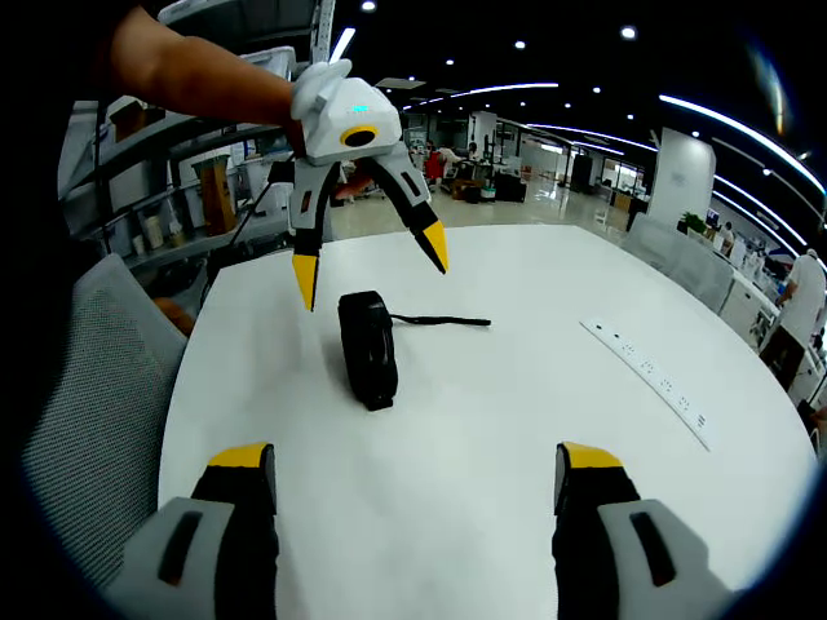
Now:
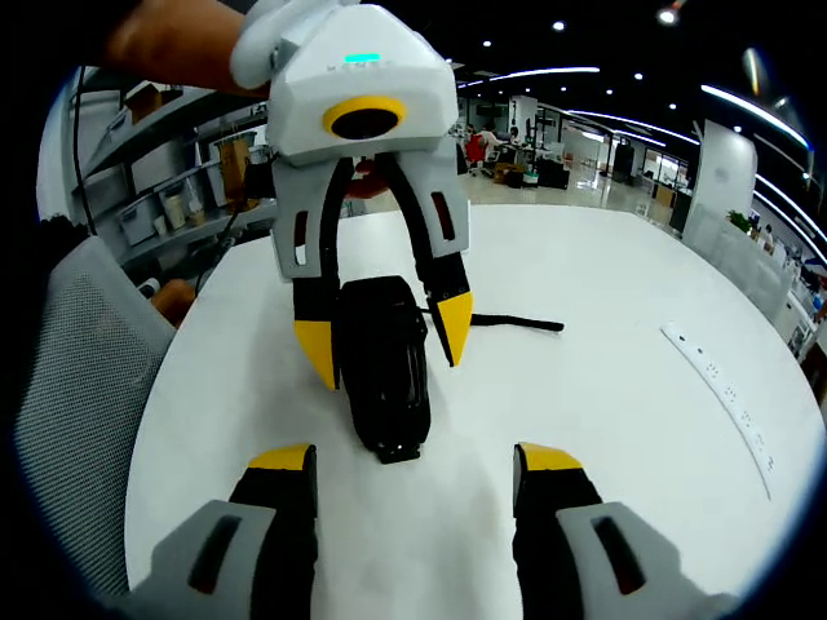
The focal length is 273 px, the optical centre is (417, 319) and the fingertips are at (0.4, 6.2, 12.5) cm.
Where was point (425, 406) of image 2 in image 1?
[395, 369]
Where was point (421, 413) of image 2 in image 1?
[393, 372]
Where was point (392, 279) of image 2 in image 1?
[369, 292]
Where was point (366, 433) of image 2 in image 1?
[358, 391]
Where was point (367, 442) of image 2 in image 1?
[358, 394]
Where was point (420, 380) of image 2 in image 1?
[391, 352]
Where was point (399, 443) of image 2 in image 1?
[380, 394]
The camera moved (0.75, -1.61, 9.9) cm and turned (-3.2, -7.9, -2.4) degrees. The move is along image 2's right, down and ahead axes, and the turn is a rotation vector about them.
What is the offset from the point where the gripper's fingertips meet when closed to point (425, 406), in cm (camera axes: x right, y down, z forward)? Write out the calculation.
Match in image 1: (395, 369)
Lens distortion: small
Without the rotation = (395, 369) rotated by (3.2, 7.9, 2.4) degrees = (431, 353)
Shift in y = 353 - 406 = -53 px
Pixels from centre = 353 - 319 = 34 px
Depth = (focal length · move down - pixels from centre · move ahead) / shift = (273 · (-1.61) - 34 · 9.9) / (-53) = (-439.53 - 336.6) / (-53) = -776.13 / (-53) = 14.6 cm
Right of the camera = (x - centre x) · depth / focal length = (425 - 417) · 14.6 / 273 = 0.4 cm
Down from the camera = (y - centre y) · depth / focal length = (406 - 319) · 14.6 / 273 = 4.7 cm
Offset = (right, down, depth) - fingertips = (0.4, 4.7, 14.6) - (0.4, 6.2, 12.5) = (0.0, -1.5, 2.1) cm
Between the fingers? no
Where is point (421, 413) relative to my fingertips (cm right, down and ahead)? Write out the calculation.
Match in image 1: (393, 372)
Lens distortion: small
Without the rotation = (393, 372) rotated by (3.2, 7.9, 2.4) degrees = (429, 356)
Shift in y = 356 - 413 = -57 px
Pixels from centre = 356 - 319 = 37 px
Depth = (focal length · move down - pixels from centre · move ahead) / shift = (273 · (-1.61) - 37 · 9.9) / (-57) = (-439.53 - 366.3) / (-57) = -805.83 / (-57) = 14.1 cm
Right of the camera ≈ 0.3 cm
Down from the camera ≈ 5.1 cm
Offset = (right, down, depth) - fingertips = (0.3, 5.1, 14.1) - (0.4, 6.2, 12.5) = (-0.1, -1.1, 1.6) cm
Between the fingers? no
